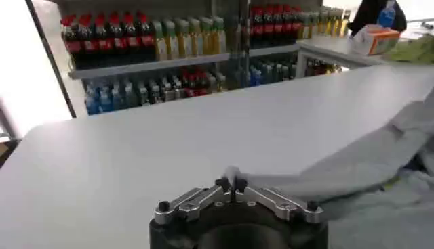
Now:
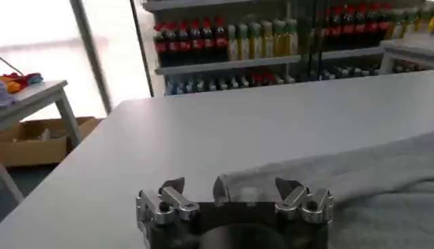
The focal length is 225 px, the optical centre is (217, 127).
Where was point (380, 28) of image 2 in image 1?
[294, 28]
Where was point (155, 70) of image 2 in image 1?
[69, 73]
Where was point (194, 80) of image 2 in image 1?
[121, 83]
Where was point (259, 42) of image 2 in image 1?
[188, 40]
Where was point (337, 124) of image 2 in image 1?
[286, 136]
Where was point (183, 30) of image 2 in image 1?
[100, 25]
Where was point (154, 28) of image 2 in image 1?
[62, 22]
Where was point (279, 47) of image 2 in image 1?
[209, 45]
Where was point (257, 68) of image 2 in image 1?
[188, 66]
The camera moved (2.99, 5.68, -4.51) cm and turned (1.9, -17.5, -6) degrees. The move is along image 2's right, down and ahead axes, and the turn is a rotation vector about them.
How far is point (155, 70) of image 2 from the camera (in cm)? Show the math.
In image 1: (69, 73)
Lens distortion: small
Without the rotation = (69, 73) rotated by (-1.9, 17.5, 6) degrees = (159, 77)
Disparity in y = 77 − 70 = 7 px, too small to triangulate
Depth ≈ 134.9 cm
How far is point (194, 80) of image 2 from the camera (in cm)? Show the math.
In image 1: (121, 83)
Lens distortion: small
Without the rotation = (121, 83) rotated by (-1.9, 17.5, 6) degrees = (199, 88)
Disparity in y = 88 − 80 = 8 px, too small to triangulate
Depth ≈ 154.5 cm
